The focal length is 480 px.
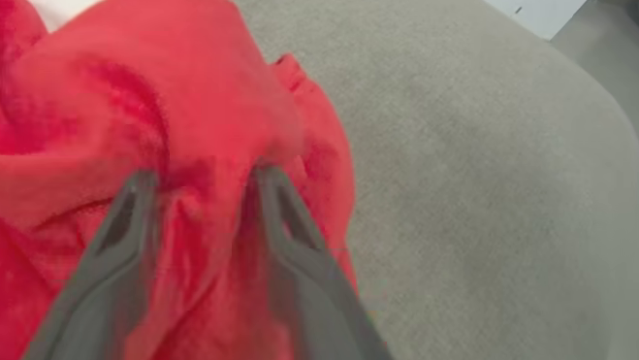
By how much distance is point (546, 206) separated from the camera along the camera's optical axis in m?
0.285

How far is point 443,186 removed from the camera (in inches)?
10.04

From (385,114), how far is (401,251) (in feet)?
0.279

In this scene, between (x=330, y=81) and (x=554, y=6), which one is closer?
(x=330, y=81)

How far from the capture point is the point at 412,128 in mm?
271

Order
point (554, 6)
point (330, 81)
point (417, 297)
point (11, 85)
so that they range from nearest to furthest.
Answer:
point (11, 85), point (417, 297), point (330, 81), point (554, 6)

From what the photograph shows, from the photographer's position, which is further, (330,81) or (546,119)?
(546,119)

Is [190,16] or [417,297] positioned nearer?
[190,16]

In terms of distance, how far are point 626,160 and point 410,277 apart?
0.228 meters

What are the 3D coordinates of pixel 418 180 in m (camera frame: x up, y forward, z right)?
(0.000, 0.249, 0.048)

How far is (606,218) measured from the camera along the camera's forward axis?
0.989 feet

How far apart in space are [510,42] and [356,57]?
0.572ft

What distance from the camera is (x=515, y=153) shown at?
0.303 metres

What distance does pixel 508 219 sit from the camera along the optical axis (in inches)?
10.41

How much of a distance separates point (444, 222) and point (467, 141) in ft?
0.224

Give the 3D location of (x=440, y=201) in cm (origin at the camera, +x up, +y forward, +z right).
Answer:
(-1.0, 24.8, 5.8)

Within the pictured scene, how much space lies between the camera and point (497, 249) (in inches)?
9.78

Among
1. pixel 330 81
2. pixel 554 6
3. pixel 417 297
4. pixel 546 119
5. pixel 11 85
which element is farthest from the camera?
pixel 554 6

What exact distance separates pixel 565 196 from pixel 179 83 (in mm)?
255

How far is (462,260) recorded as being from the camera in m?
0.233

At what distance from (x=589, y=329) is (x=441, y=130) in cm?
11.7

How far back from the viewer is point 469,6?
417 mm

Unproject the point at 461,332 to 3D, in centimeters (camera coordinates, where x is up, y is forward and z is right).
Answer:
(-6.1, 20.9, 5.6)
